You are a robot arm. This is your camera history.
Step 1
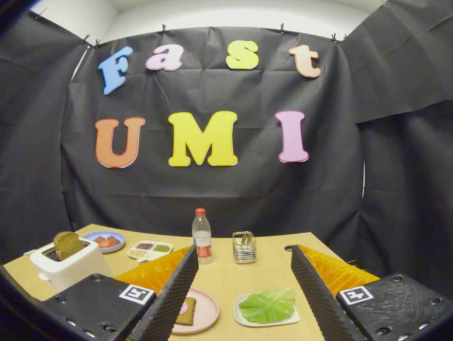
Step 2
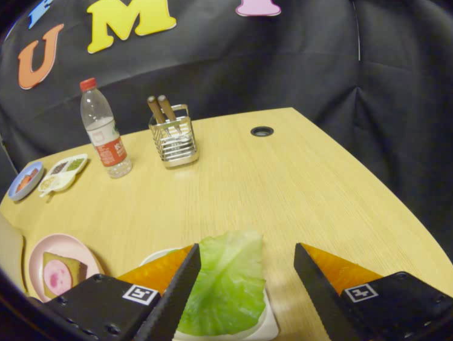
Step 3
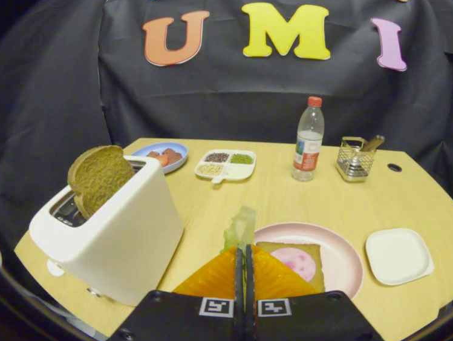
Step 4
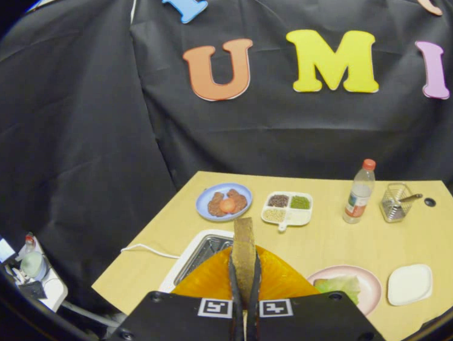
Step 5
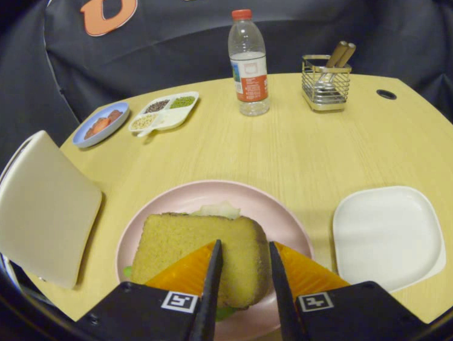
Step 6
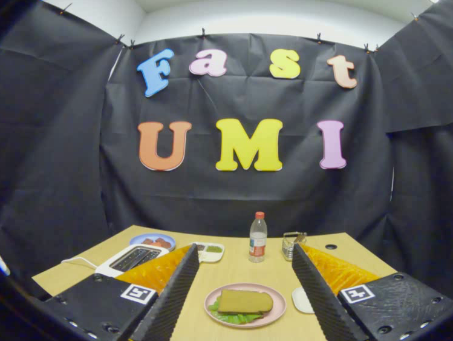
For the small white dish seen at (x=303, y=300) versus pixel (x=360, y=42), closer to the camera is the small white dish seen at (x=303, y=300).
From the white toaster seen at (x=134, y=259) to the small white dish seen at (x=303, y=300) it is 17.8 inches.
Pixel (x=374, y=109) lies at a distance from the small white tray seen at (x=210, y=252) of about 49.6 inches.
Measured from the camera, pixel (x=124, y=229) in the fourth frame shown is 35.2 inches away.
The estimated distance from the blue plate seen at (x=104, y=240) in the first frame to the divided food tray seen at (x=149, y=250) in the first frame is 8.6 inches.
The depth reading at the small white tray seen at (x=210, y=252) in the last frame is 28.4 inches.
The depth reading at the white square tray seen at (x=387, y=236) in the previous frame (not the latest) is 5.7 inches.
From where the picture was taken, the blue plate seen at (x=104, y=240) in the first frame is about 25.5 inches away.
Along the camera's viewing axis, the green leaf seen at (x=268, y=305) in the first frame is 13.5 inches out.
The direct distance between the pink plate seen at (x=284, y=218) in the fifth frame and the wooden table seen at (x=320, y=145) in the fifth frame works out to 6.4 inches.
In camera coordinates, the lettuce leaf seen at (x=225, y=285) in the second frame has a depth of 6.3 inches.
